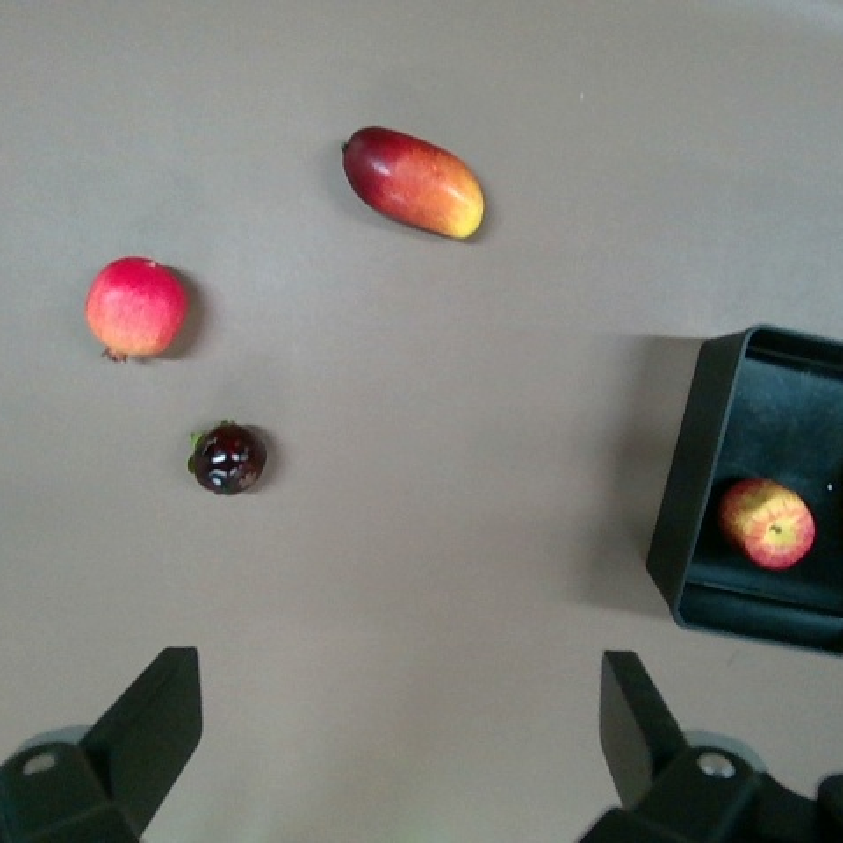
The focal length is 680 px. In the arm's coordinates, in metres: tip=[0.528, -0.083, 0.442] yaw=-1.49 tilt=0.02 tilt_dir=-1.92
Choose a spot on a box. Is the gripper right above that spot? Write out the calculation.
Box: at (687, 510)
Where the gripper would land: (423, 450)
Gap right in the picture ≈ 0.211 m
Gap up in the picture ≈ -0.042 m
Picture right, in the arm's axes = (cos(yaw), sin(yaw)) = (cos(-1.49), sin(-1.49)) = (0.081, -0.997)
Picture up, in the arm's axes = (-sin(yaw), cos(yaw)) = (0.997, 0.081)
Move = gap right * picture right + gap up * picture up = 0.211 * (0.081, -0.997) + (-0.042) * (0.997, 0.081) = (-0.025, -0.214) m
New position = tip + move = (0.528, -0.083) + (-0.025, -0.214) = (0.503, -0.297) m
Length of the move = sqrt((-0.025)^2 + (-0.214)^2) = 0.215 m
Lined up (within 0.02 m)? 0.215 >= 0.02, so no
